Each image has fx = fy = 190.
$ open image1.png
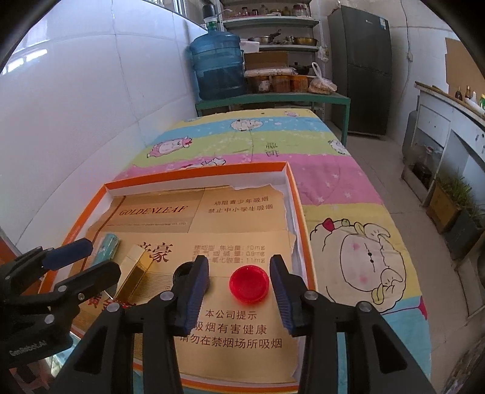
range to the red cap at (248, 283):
137 millimetres.
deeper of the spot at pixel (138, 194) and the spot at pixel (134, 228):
The spot at pixel (138, 194).
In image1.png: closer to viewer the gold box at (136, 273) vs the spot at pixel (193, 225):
The gold box at (136, 273).
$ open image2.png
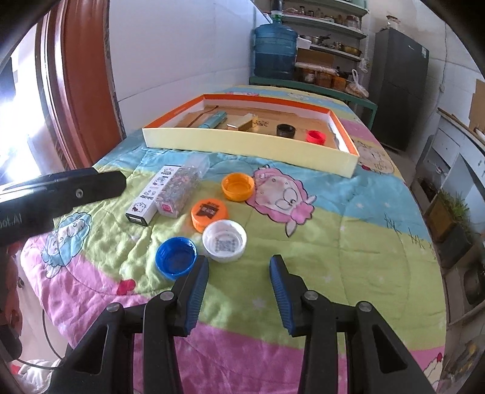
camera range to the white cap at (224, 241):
136 millimetres.
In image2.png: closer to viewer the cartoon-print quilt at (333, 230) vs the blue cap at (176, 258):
The blue cap.
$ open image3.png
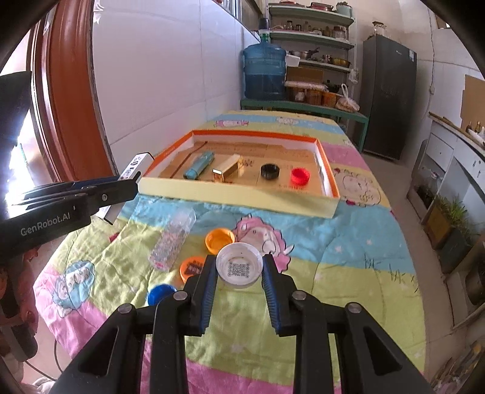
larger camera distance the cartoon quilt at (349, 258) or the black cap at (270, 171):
The black cap.
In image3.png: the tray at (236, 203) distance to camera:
245 millimetres.
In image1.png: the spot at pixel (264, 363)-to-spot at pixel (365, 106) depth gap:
1267 millimetres.
